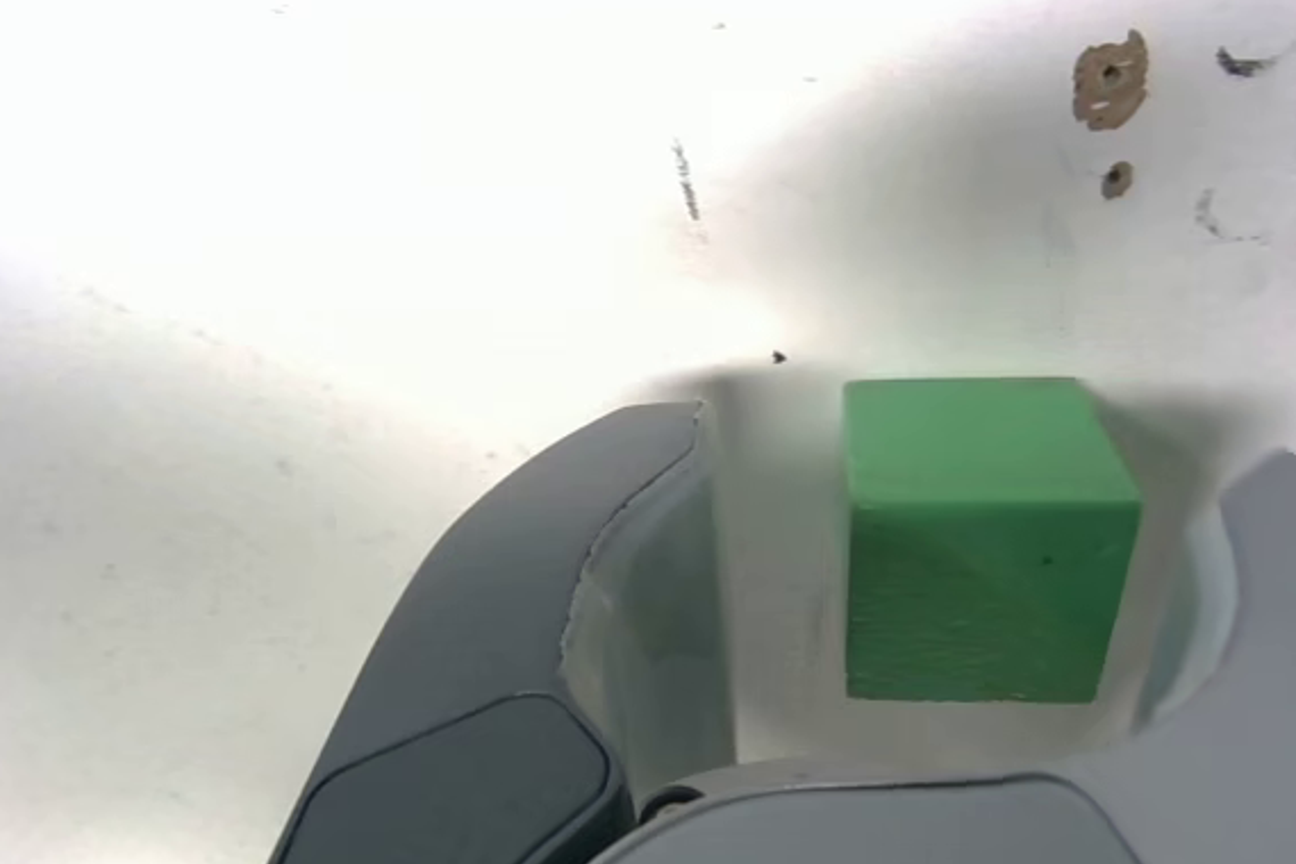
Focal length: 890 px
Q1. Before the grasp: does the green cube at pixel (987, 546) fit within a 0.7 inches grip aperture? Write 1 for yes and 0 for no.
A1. 0

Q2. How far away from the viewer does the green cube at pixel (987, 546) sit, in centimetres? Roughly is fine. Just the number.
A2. 12

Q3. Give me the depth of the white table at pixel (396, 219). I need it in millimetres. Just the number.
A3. 150

